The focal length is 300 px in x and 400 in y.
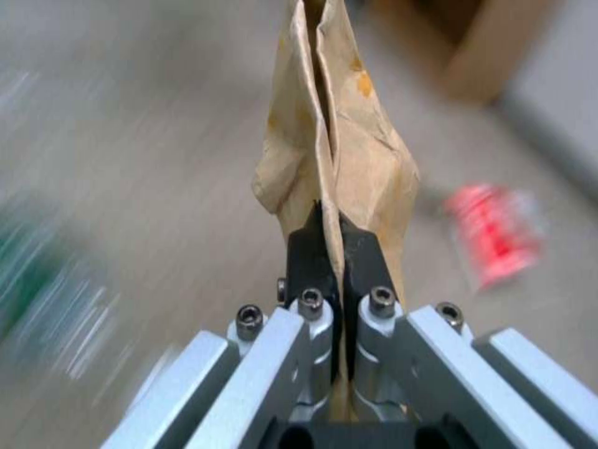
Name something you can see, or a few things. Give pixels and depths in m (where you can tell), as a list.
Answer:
- brown paper bag [339, 143]
- red-and-white packet [495, 234]
- bottle [38, 280]: 0.303 m

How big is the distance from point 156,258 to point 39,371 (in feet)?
0.431

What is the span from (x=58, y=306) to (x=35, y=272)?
4.2cm

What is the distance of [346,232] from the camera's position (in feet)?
0.392

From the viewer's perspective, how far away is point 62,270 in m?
0.317

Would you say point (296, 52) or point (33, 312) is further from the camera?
point (33, 312)

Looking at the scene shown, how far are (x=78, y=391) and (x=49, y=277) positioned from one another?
0.349 ft

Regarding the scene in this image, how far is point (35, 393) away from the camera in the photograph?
0.250 metres

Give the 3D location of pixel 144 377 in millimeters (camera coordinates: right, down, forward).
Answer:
(-147, 108, 285)

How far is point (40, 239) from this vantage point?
1.074 feet

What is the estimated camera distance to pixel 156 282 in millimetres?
345

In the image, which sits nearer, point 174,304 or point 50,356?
point 50,356

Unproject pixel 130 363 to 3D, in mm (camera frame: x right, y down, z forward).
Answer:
(-162, 99, 288)

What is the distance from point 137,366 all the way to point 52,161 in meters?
0.250

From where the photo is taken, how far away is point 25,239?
32.2cm

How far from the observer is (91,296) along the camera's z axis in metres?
0.312

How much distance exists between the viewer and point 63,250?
1.084 feet

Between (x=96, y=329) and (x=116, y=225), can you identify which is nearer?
(x=96, y=329)
